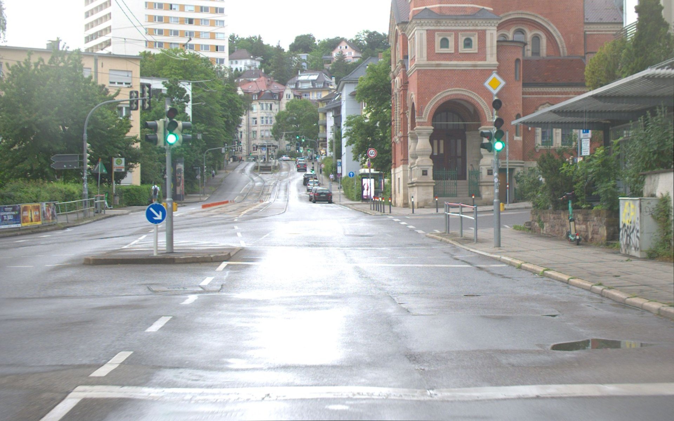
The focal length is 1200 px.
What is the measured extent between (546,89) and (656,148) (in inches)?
1855

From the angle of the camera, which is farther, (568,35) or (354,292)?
(568,35)

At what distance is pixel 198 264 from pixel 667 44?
16596 mm

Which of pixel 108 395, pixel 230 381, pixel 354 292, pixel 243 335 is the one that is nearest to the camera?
pixel 108 395

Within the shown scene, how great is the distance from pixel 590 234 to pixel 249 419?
21.2 metres

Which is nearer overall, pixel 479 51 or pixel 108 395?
pixel 108 395

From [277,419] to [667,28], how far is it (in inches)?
1119

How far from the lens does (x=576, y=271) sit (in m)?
20.1

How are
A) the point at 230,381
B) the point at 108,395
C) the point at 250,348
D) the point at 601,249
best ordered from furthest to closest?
1. the point at 601,249
2. the point at 250,348
3. the point at 230,381
4. the point at 108,395

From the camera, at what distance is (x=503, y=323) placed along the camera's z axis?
1309 centimetres

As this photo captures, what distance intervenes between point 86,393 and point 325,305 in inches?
261

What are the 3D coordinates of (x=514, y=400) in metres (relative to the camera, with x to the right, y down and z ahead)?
(1.26, 1.35, 8.43)

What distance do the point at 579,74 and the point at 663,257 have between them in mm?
51525

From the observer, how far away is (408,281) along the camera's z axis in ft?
62.7

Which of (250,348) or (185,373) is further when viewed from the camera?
(250,348)

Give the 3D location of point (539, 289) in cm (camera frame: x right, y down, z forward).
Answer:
(300, 122, 1765)

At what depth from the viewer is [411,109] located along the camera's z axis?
7766cm

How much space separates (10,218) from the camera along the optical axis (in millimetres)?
46487

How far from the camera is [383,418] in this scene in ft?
25.4

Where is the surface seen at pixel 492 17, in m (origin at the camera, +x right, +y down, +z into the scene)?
(8.78, -10.42, 66.82)

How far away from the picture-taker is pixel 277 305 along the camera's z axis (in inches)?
601

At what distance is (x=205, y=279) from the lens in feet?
64.4

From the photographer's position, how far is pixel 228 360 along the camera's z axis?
10.4m
